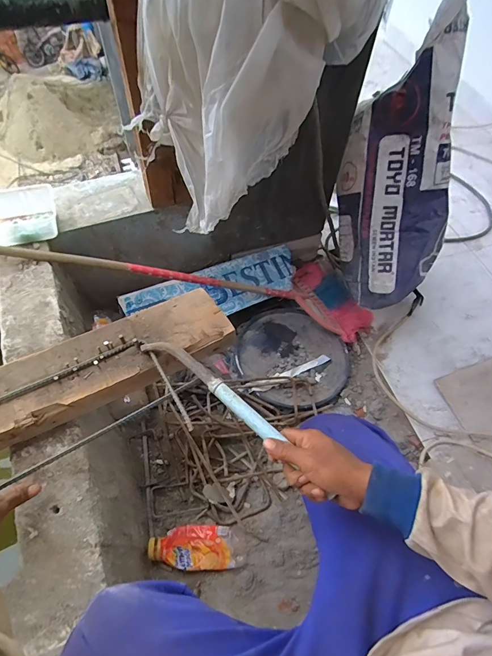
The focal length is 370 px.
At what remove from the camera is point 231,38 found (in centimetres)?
46.9

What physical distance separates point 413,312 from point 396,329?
0.341 feet

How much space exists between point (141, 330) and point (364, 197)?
0.574m

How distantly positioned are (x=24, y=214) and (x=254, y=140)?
0.529 meters

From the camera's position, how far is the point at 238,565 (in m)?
0.658

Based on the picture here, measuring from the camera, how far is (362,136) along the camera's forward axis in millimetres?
811

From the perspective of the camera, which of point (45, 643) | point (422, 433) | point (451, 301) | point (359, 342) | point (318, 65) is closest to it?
point (45, 643)

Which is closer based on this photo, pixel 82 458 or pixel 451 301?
pixel 82 458

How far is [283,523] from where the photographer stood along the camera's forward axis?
0.737m

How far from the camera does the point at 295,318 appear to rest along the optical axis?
39.65 inches

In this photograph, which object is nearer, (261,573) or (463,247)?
(261,573)

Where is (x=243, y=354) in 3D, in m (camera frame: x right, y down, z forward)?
(-0.006, 0.072, 0.931)

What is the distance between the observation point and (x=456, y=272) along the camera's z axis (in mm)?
1157

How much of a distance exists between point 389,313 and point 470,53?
1.310 metres

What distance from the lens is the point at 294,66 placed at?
488mm

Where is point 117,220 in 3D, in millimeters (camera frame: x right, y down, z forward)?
(-274, -225, 796)

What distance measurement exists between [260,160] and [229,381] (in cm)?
49.4

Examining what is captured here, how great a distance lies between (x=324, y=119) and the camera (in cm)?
79.1

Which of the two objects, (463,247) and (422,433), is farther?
(463,247)

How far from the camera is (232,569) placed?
0.665 metres

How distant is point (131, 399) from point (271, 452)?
455mm

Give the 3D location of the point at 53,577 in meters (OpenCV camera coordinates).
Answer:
(-0.243, 0.315, 0.435)

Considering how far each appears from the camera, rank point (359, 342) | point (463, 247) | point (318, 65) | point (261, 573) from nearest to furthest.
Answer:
1. point (318, 65)
2. point (261, 573)
3. point (359, 342)
4. point (463, 247)
